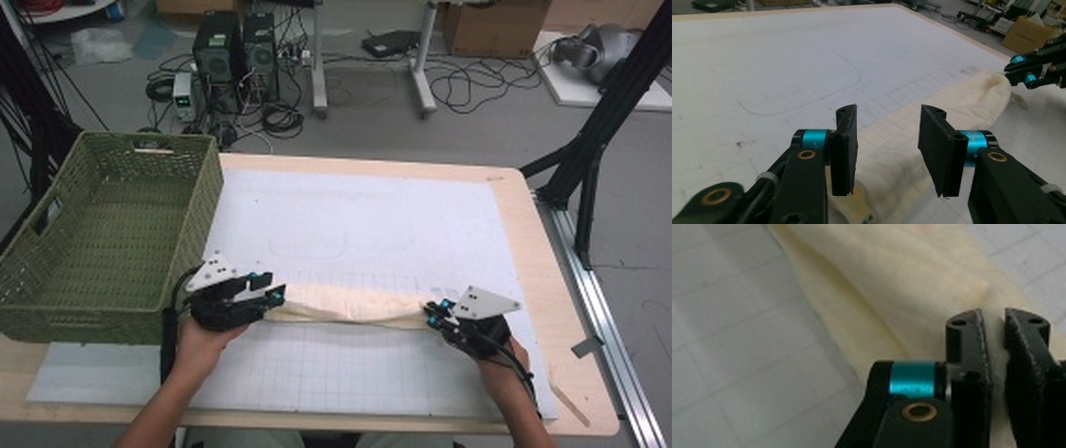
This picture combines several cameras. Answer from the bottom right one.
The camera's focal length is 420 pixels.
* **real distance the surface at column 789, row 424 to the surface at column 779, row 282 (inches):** 2.1
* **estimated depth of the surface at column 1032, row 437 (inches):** 2.9
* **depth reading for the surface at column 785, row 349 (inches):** 5.6
